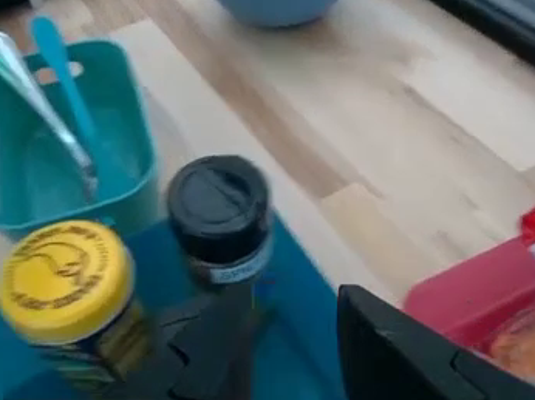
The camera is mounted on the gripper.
Measured at the fingertips, my distance to the dark-lidded jar at (218, 209) is 9.9 centimeters.
